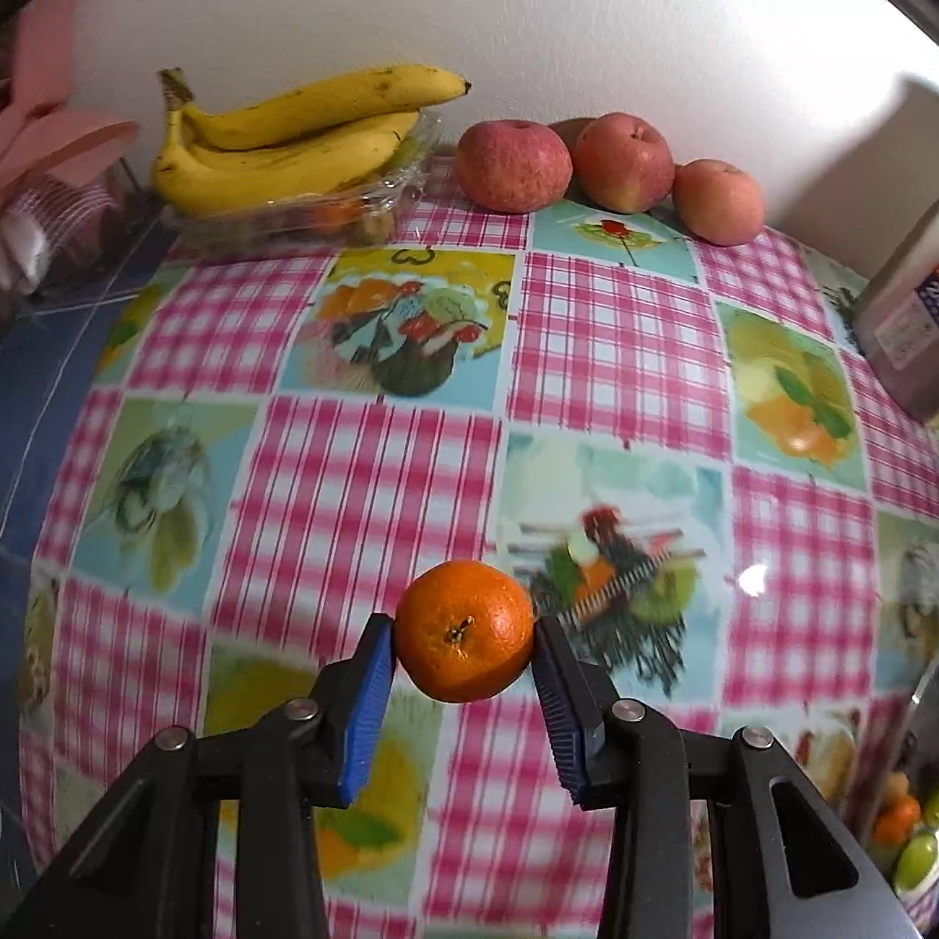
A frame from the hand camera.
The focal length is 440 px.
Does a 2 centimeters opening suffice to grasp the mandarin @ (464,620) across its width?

No.

